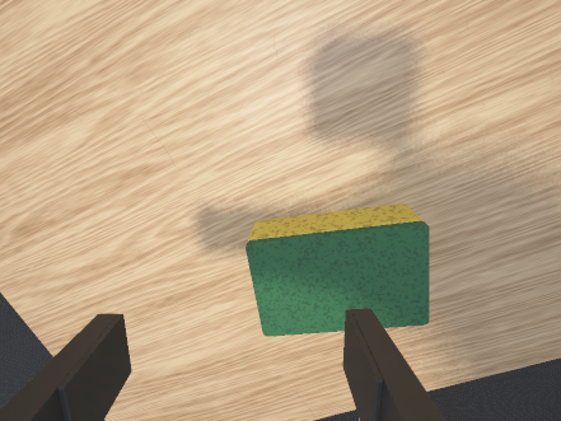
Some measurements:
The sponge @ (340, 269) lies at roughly 0.164 metres from the camera.
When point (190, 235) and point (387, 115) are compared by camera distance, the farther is point (190, 235).
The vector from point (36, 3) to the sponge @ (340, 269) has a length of 0.214 metres.
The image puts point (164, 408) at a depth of 0.256 metres.
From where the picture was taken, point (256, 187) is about 0.191 metres away.
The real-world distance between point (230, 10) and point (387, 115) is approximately 0.098 metres.
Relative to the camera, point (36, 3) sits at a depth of 0.165 metres.
